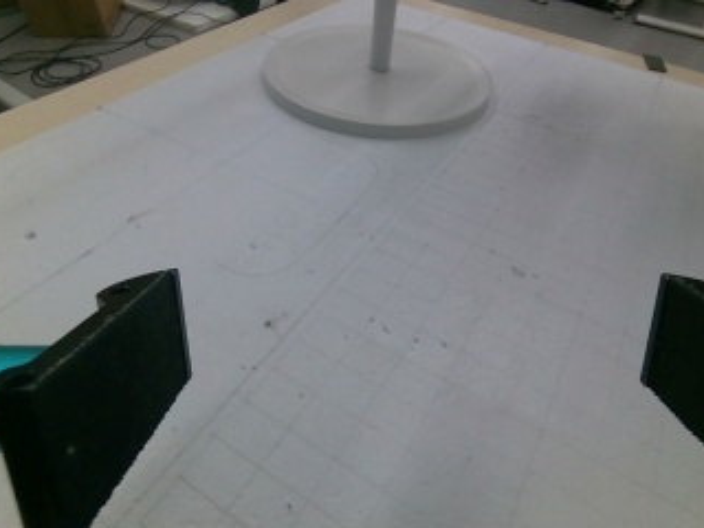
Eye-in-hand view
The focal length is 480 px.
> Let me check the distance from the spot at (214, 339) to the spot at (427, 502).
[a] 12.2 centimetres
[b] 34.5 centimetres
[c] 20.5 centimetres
a
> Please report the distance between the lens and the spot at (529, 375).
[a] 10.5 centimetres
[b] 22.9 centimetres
b
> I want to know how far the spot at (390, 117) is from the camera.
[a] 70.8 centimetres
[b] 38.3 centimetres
b
